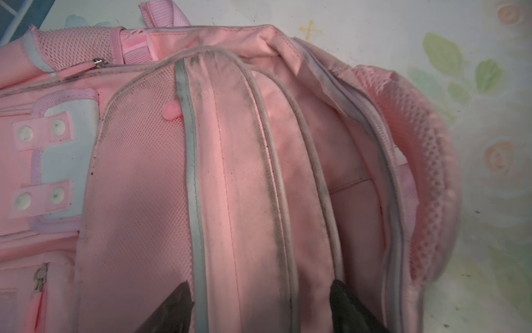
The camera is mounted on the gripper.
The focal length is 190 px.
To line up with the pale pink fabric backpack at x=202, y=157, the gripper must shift left.
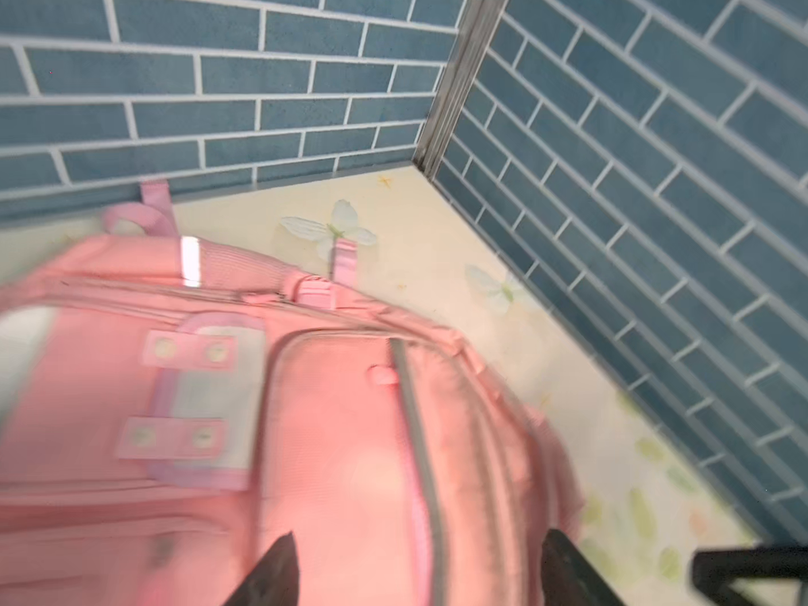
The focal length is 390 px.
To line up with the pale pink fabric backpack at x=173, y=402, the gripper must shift left.
